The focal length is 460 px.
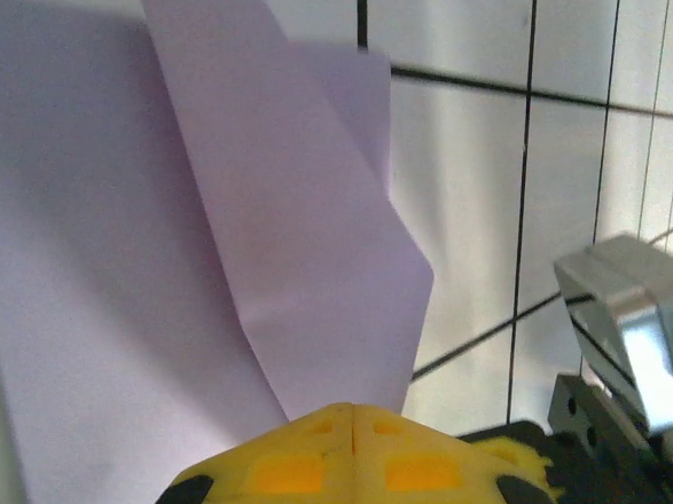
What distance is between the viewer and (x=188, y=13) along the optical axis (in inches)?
3.51

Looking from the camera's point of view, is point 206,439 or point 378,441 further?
point 206,439

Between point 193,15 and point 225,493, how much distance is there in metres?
0.086

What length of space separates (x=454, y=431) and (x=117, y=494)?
13.4cm

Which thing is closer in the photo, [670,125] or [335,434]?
[335,434]

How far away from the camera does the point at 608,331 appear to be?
0.367 feet

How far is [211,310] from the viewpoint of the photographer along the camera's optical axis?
101 mm

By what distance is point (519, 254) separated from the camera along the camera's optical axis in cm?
20.4

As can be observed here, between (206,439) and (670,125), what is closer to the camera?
(206,439)

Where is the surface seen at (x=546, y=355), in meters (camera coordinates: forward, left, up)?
(0.244, -0.114, -0.057)

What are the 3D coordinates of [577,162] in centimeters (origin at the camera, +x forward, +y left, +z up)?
(23.5, -12.6, 4.7)

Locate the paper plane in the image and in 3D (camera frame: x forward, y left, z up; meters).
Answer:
(310,249), at (0.118, 0.007, 0.001)

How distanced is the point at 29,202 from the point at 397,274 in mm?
97

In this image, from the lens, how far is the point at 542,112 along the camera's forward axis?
200 millimetres

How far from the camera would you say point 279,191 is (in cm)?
10.9

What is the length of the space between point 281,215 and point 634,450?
5.07 inches

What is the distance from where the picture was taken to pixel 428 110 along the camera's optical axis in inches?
5.67

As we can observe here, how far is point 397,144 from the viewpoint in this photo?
0.448ft
